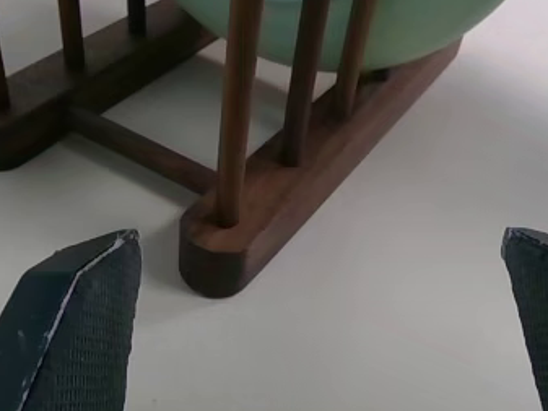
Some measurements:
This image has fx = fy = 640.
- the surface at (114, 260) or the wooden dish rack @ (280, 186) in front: the surface at (114, 260)
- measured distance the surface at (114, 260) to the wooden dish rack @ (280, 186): 12.3 centimetres
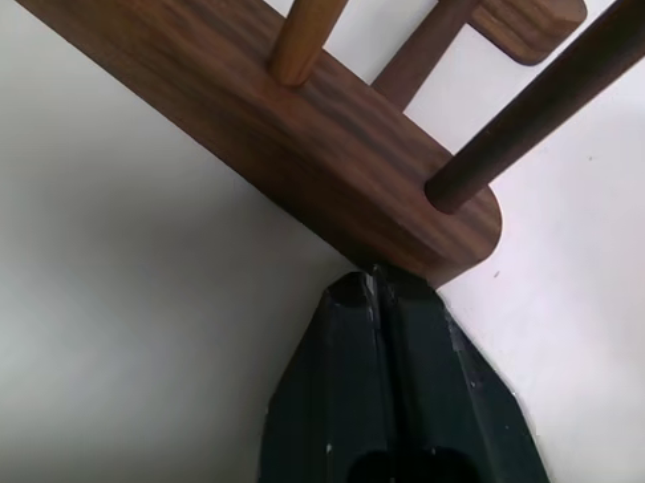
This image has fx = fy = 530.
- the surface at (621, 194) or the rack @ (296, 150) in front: the rack @ (296, 150)
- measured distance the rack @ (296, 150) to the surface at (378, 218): 1.8 centimetres
